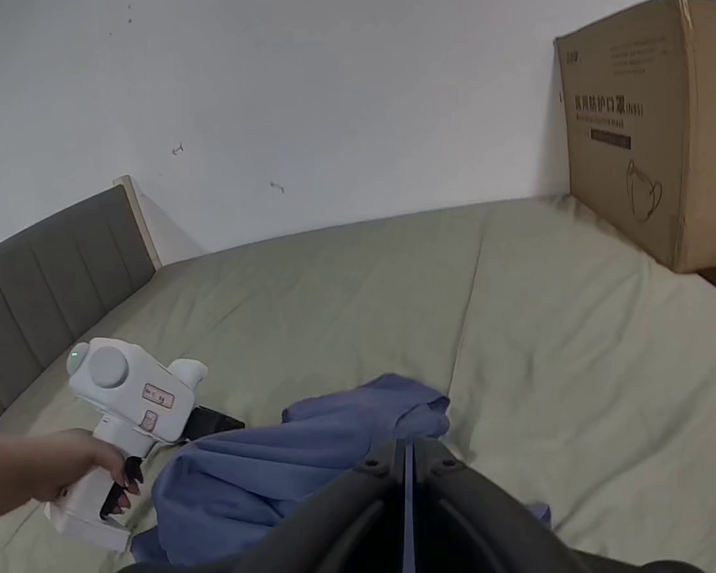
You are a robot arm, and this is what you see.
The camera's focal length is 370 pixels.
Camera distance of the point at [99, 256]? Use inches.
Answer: 40.8 inches
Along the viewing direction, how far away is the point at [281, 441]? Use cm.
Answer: 28.9 centimetres
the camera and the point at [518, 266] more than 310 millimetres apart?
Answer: yes
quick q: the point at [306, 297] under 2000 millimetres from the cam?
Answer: yes
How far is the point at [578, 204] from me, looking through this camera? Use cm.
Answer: 88.9 centimetres
